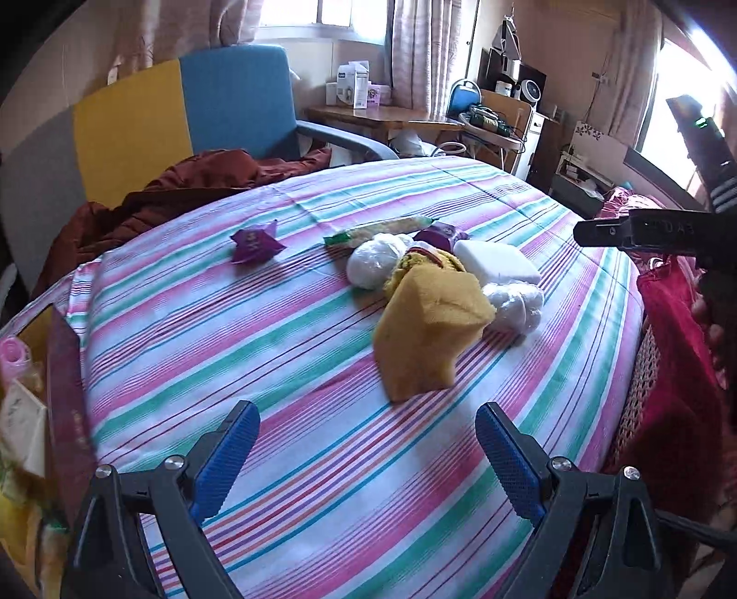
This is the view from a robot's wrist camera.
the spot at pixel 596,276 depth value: 32 centimeters
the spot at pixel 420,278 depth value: 15 centimeters
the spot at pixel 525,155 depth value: 166 centimeters
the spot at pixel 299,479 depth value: 14 centimeters
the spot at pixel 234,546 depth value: 11 centimeters
